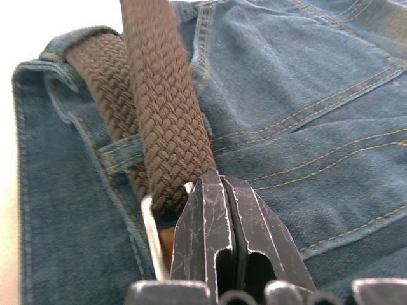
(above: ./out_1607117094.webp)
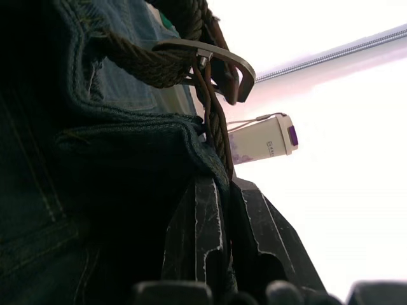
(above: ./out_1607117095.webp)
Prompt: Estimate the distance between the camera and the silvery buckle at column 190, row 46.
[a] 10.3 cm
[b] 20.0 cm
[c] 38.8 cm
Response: [a] 10.3 cm

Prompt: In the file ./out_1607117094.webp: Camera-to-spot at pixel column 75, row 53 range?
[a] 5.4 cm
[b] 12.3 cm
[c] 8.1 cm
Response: [b] 12.3 cm

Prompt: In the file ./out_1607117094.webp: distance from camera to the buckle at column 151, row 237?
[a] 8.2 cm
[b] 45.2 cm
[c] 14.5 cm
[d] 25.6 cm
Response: [a] 8.2 cm

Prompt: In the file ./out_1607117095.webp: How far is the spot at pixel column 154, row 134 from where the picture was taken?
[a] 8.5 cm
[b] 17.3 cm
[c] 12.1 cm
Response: [a] 8.5 cm

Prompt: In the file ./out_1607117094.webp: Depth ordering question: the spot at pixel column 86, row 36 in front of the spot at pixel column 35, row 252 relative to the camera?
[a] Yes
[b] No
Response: [b] No

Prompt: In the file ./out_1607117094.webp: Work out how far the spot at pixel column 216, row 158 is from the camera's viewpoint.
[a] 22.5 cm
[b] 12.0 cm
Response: [b] 12.0 cm

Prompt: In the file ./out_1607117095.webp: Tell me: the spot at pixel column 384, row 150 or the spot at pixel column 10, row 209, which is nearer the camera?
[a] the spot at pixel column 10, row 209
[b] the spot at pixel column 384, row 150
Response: [a] the spot at pixel column 10, row 209

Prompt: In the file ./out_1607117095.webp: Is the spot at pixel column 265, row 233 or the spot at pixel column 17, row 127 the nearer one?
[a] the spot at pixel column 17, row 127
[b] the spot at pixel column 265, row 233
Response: [b] the spot at pixel column 265, row 233

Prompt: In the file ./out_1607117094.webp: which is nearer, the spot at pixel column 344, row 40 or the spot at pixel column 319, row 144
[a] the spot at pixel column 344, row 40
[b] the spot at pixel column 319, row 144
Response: [b] the spot at pixel column 319, row 144

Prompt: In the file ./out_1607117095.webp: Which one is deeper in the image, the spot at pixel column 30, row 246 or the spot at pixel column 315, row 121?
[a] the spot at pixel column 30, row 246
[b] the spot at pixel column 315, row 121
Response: [b] the spot at pixel column 315, row 121

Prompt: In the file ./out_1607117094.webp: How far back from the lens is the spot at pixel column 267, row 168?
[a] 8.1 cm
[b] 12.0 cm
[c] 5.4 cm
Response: [b] 12.0 cm

